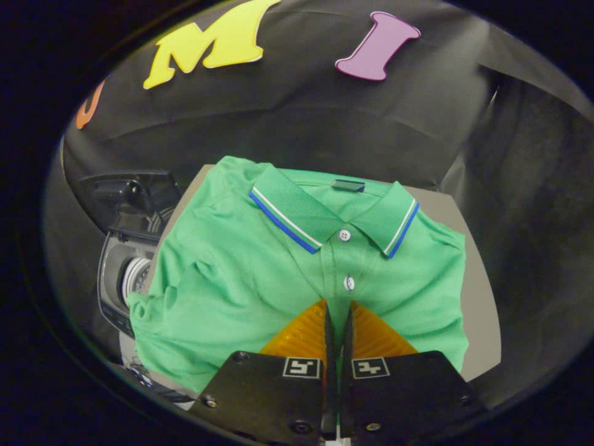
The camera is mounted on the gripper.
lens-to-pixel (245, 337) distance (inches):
5
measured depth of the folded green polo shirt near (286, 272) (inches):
6
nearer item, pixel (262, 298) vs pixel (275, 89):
pixel (262, 298)
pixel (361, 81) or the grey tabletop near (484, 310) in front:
grey tabletop near (484, 310)
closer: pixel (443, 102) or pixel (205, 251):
pixel (205, 251)
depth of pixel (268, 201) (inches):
7
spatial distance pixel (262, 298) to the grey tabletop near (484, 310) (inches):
9
